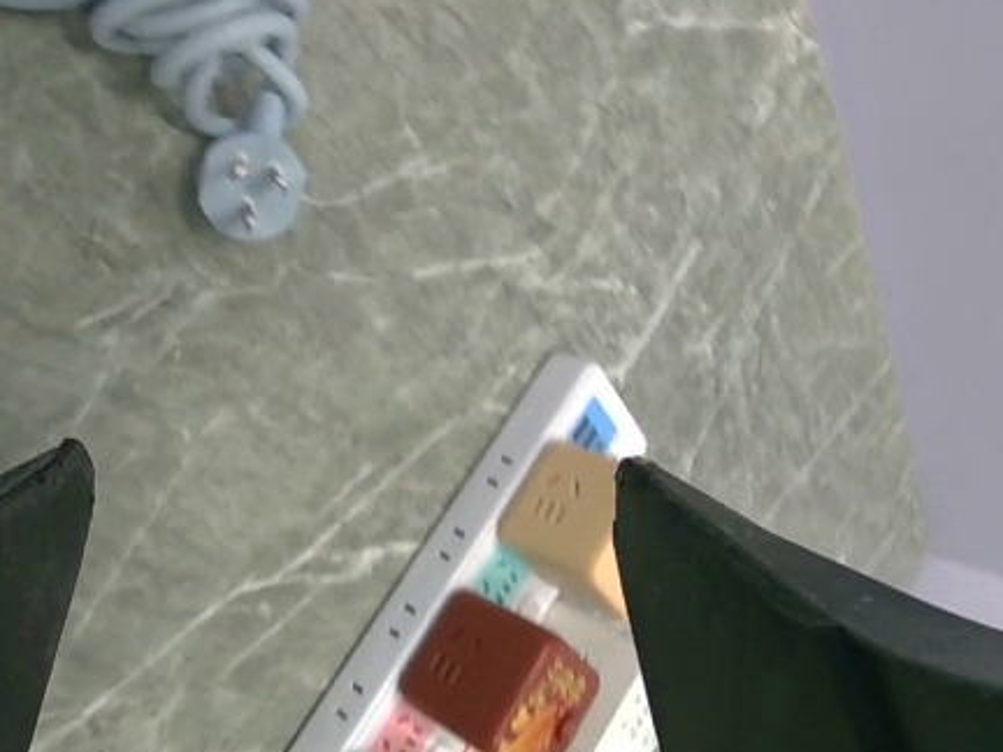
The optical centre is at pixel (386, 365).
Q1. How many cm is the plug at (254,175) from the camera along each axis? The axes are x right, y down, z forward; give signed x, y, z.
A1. (-4.4, -6.4, 30.3)

